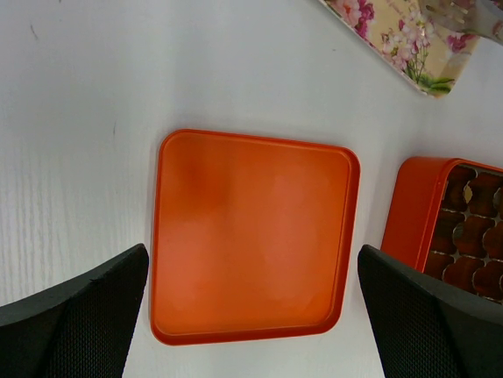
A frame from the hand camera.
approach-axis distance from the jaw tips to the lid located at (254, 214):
11.5 cm
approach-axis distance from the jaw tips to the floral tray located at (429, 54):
25.4 cm
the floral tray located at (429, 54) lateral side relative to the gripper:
right
